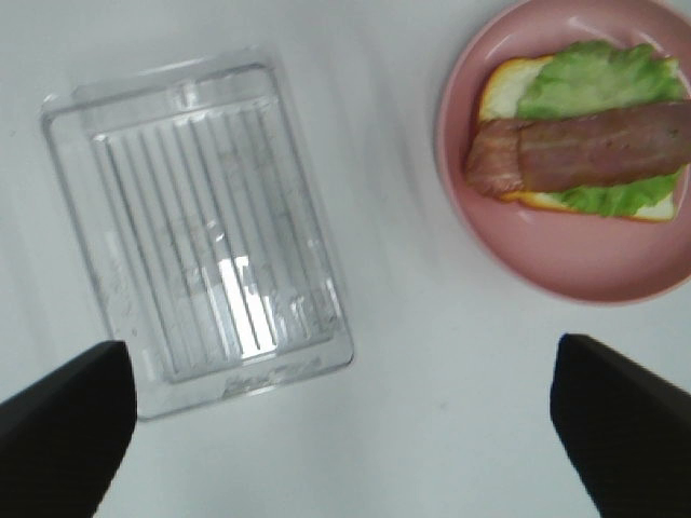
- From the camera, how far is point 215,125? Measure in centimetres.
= 35.3
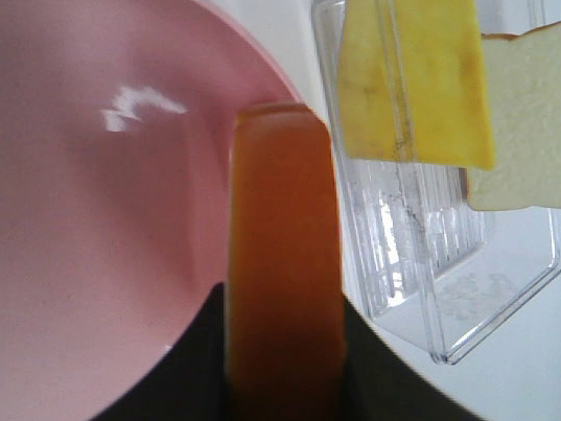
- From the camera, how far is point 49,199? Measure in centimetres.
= 17.5
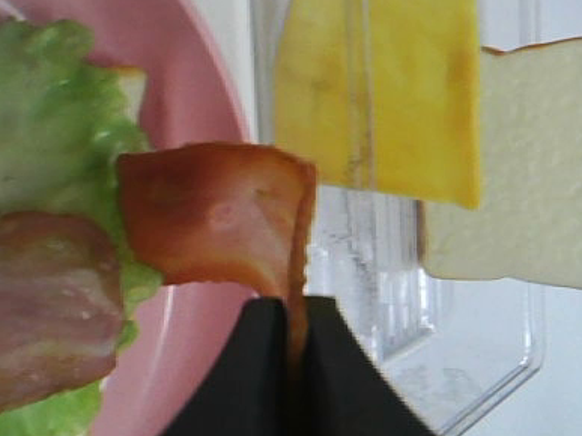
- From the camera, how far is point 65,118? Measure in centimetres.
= 17.2
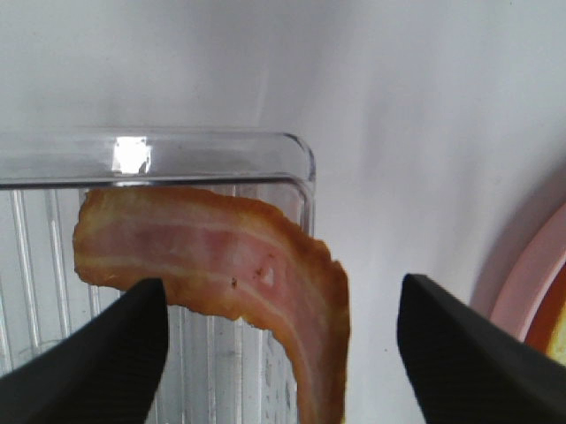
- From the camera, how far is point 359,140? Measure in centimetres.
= 17.5
